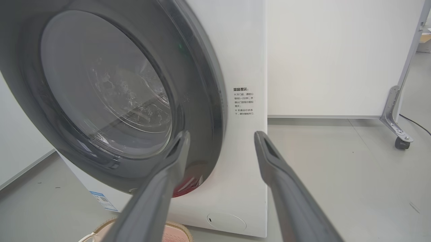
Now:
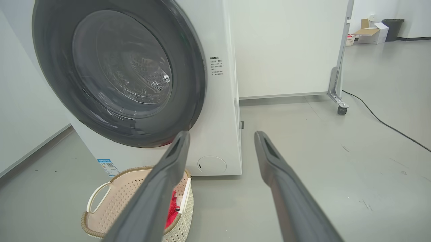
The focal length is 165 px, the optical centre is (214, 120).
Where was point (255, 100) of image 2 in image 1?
[284, 118]
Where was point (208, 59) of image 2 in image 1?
[231, 90]
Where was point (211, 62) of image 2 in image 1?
[236, 96]
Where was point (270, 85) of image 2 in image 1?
[305, 104]
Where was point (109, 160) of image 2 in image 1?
[102, 194]
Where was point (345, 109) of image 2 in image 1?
[408, 143]
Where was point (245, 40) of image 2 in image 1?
[278, 48]
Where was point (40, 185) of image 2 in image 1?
[37, 203]
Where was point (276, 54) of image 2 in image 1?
[318, 66]
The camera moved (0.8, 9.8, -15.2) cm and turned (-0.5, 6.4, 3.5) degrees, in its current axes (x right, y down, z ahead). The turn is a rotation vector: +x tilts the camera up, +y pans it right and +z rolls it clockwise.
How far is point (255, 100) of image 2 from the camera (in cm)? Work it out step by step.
Same point in image 1: (284, 118)
Lens distortion: small
Without the rotation = (284, 118) rotated by (0.5, -6.4, -3.5) degrees = (263, 113)
Parallax in y = 113 - 100 = 13 px
Pixels from centre = 113 - 120 = -7 px
Depth = (focal length × move down - pixels from centre × move ahead) / parallax = (165 × 9.8 - (-7) × (-15.2)) / 13 = (1617 - 106.4) / 13 = 1510.6 / 13 = 116.2 cm
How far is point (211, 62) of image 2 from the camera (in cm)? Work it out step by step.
Same point in image 1: (236, 96)
Lens distortion: small
Without the rotation = (236, 96) rotated by (0.5, -6.4, -3.5) degrees = (216, 94)
Parallax in y = 94 - 62 = 32 px
Pixels from centre = 94 - 120 = -26 px
Depth = (focal length × move down - pixels from centre × move ahead) / parallax = (165 × 9.8 - (-26) × (-15.2)) / 32 = (1617 - 395.2) / 32 = 1221.8 / 32 = 38.2 cm
